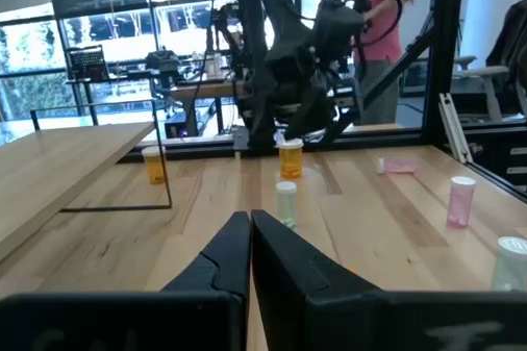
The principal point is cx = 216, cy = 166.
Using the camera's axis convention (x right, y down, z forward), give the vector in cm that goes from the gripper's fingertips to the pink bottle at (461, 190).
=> 29.1, 1.0, 30.1
